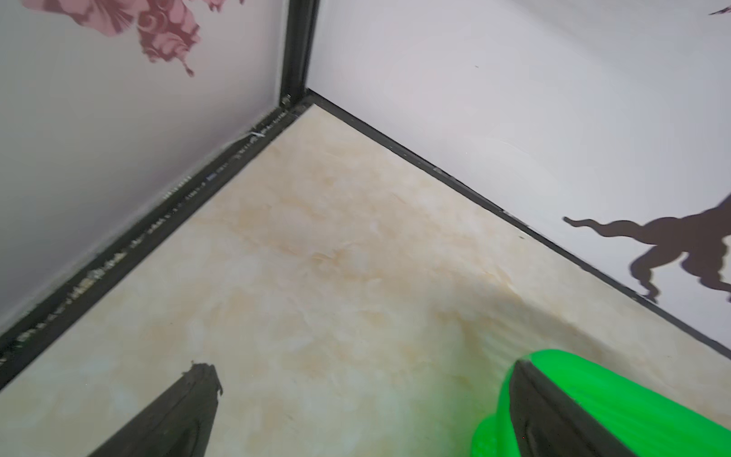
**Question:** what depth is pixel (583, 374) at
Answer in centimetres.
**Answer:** That's 24.4 cm.

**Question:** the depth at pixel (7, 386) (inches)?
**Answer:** I'd say 8.1 in.

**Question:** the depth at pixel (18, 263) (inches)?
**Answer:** 9.4 in.

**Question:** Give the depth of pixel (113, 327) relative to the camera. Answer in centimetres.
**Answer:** Estimated at 24.0 cm.

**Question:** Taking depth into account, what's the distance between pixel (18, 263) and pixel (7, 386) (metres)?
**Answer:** Just about 0.086 m.

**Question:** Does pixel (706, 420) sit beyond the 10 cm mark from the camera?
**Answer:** yes

